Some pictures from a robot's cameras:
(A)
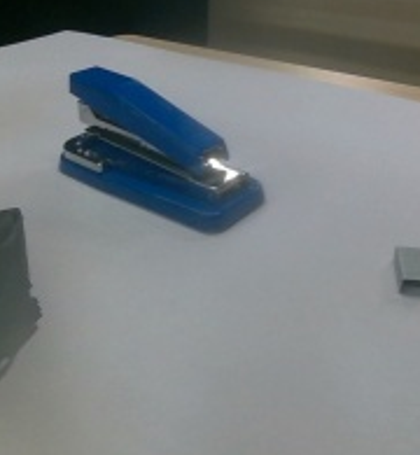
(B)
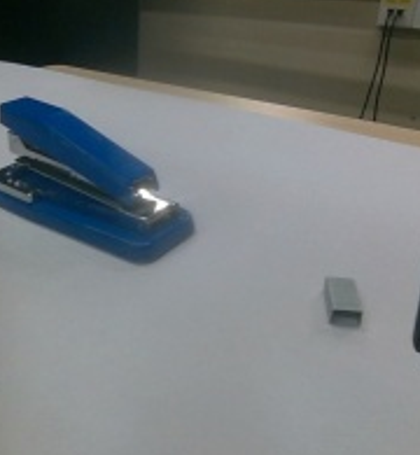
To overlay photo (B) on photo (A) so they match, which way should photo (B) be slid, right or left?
right
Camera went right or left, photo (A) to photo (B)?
right
